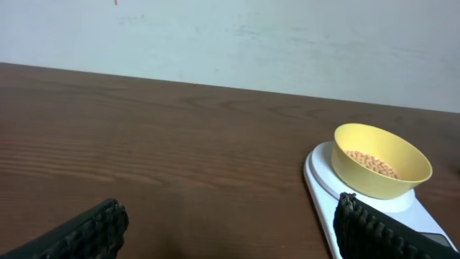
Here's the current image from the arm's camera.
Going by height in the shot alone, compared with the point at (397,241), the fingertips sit higher.
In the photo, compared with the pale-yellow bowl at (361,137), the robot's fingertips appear lower.
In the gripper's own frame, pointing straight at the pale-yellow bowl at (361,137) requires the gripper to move down.
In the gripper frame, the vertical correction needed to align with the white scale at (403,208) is 148 mm down.
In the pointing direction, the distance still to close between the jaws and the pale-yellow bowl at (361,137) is 243 mm.
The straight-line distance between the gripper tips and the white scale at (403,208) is 306 mm.
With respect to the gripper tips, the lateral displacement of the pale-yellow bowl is 198 mm right.
